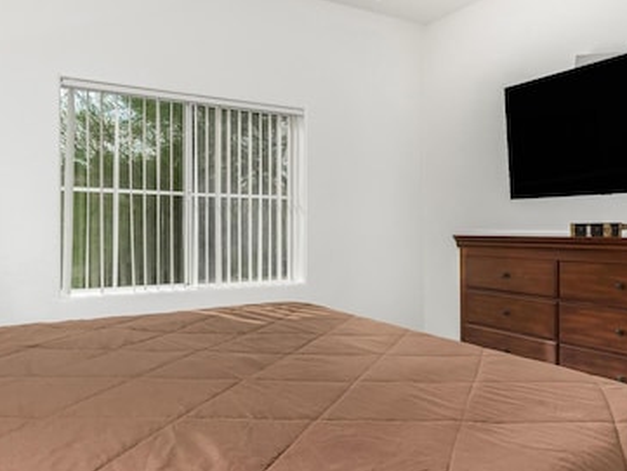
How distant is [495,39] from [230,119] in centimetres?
184

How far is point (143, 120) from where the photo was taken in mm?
3448

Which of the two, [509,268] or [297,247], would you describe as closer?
[509,268]

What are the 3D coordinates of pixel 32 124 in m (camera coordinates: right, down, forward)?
(-1.49, -0.59, 3.01)

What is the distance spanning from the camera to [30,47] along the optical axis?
2.98 m

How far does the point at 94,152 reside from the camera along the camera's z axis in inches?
130

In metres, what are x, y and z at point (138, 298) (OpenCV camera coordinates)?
(-1.02, 0.36, 3.32)

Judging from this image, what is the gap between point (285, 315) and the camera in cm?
208

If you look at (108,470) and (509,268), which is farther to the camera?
(509,268)

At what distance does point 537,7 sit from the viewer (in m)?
3.48

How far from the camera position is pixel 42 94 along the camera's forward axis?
3033 mm

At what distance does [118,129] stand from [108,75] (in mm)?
328

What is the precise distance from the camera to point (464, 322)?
3362 millimetres

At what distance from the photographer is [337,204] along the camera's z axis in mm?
4005

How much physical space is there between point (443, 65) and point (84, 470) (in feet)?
13.0

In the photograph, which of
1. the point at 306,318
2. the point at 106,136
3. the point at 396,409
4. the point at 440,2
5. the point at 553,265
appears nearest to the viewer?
the point at 396,409

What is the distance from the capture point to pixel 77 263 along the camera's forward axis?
3248mm

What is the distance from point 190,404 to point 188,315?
1.03 metres

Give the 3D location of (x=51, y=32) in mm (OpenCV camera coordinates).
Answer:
(-1398, -1084, 3029)

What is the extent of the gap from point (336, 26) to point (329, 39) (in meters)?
0.11

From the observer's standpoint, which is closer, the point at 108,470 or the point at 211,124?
the point at 108,470

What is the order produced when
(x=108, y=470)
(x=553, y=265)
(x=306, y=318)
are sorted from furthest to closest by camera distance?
1. (x=553, y=265)
2. (x=306, y=318)
3. (x=108, y=470)

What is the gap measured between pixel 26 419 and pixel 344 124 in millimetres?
3328
